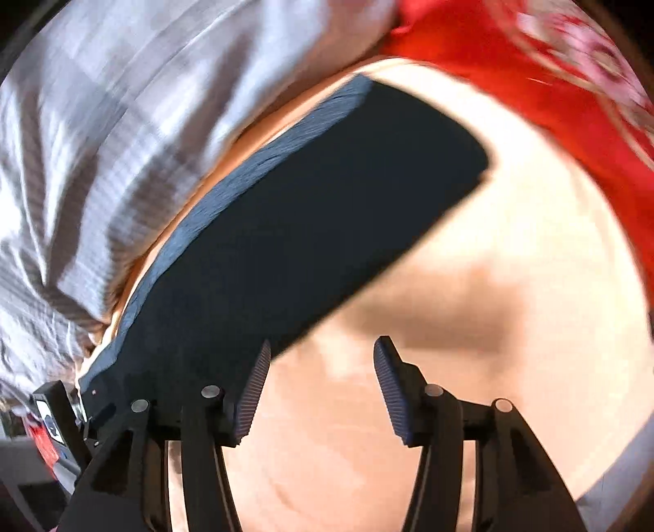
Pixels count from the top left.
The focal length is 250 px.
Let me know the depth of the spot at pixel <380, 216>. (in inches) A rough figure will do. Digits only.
6
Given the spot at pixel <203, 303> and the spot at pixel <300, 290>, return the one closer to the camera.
spot at pixel <300, 290>
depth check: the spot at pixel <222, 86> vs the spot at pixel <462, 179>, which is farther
spot at pixel <222, 86>
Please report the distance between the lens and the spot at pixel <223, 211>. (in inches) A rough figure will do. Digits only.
8
